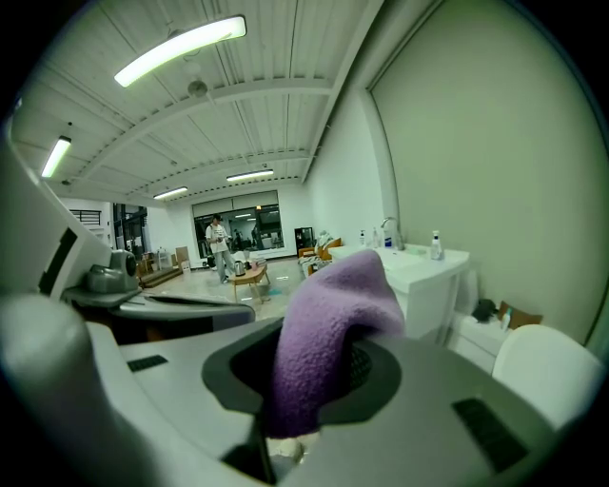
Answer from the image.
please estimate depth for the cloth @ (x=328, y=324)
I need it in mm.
65 mm
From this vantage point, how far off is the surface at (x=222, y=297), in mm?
2294 mm
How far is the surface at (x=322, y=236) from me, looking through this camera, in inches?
112.3 in
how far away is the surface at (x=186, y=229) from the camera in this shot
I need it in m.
4.356 m
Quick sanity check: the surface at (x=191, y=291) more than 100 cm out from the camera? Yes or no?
yes
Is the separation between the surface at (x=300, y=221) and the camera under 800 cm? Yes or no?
yes
